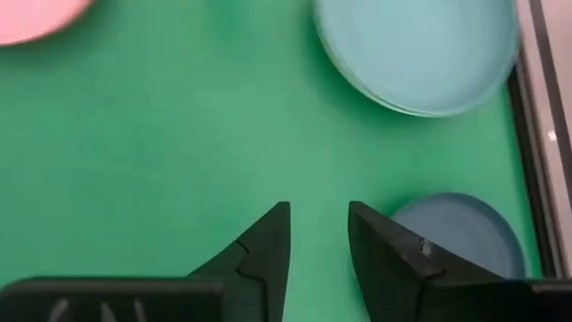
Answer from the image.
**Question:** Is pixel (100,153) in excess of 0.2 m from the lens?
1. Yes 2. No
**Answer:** 1.

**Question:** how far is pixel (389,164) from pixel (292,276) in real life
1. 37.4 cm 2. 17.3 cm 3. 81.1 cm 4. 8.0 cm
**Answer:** 2.

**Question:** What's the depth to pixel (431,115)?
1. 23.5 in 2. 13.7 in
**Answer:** 2.

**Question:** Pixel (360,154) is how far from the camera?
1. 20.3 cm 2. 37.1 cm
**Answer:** 2.

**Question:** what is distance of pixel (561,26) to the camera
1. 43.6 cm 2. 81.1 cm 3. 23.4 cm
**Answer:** 1.

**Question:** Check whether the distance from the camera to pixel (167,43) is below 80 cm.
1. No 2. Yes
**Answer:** 2.

